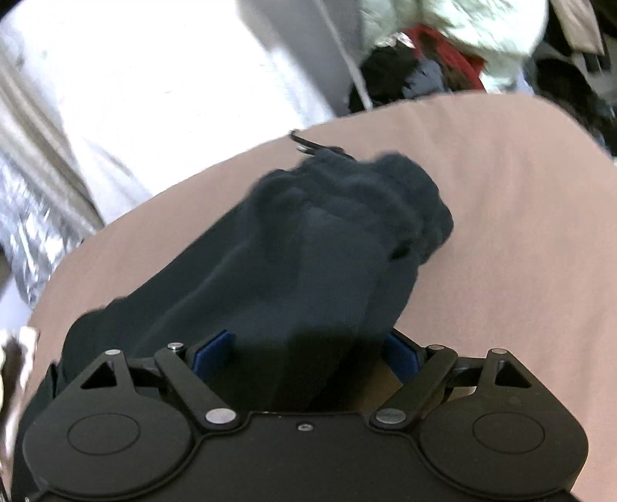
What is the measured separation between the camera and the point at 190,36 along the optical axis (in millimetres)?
494

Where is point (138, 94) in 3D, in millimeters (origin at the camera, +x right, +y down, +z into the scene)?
(-434, -460, 567)

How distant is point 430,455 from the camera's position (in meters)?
0.044

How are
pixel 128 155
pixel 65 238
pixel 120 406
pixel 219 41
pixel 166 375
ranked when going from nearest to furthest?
pixel 120 406 → pixel 166 375 → pixel 219 41 → pixel 128 155 → pixel 65 238

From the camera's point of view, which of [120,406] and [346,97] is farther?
[346,97]

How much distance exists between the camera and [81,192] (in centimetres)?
104.2

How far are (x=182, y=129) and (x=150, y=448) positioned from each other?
2.527 feet

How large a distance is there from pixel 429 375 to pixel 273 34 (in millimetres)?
840

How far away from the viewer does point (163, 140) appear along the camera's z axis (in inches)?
25.62

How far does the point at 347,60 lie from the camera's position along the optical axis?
67.8cm

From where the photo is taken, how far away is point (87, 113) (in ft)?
1.933

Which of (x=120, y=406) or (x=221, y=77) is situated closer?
(x=120, y=406)

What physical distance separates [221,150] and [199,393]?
731mm

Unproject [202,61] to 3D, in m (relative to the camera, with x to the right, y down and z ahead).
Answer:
(-0.246, -0.504, 0.539)

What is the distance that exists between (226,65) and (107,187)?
1.964 ft

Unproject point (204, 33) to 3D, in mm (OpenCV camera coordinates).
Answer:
(-240, -569, 493)

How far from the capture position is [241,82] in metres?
0.581

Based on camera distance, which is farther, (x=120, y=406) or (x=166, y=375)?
(x=166, y=375)

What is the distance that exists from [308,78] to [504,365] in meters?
0.861

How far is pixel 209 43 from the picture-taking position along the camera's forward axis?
1.676 ft

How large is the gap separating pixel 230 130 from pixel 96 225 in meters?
0.954

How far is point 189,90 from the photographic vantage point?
1.904 feet

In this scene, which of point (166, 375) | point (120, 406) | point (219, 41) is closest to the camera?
point (120, 406)
